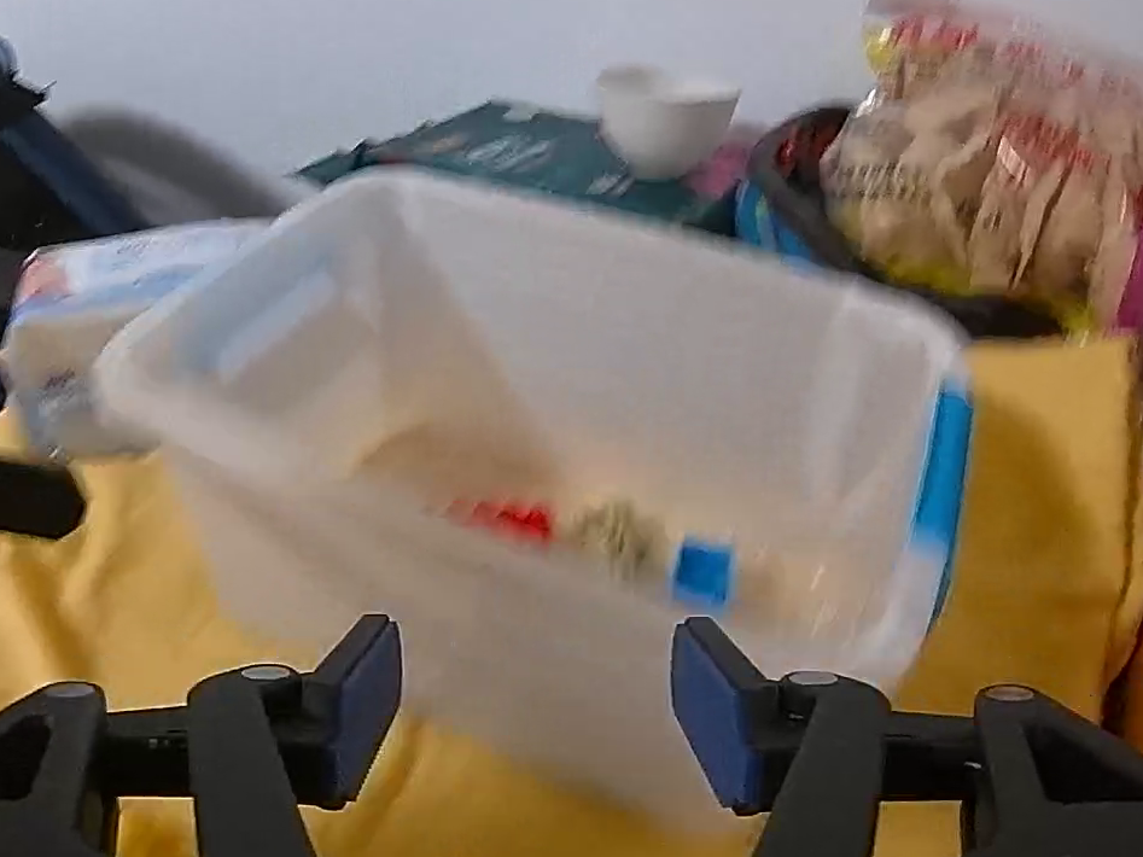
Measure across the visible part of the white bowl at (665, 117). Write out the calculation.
Real size ≈ 9.1 cm
Opposite edges: (597, 114), (726, 138)
Apparent size = √((726 − 597)² + (138 − 114)²) = 131 px
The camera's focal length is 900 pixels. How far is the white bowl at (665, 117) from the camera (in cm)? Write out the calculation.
Distance = focal length × real size ÷ apparent size = 900 × 9.1 ÷ 131 = 62.5 cm
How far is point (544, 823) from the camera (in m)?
0.303
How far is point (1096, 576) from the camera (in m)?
0.351
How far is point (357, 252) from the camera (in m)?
0.394
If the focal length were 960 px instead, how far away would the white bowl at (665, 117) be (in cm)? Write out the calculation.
Distance = focal length × real size ÷ apparent size = 960 × 9.1 ÷ 131 = 66.7 cm
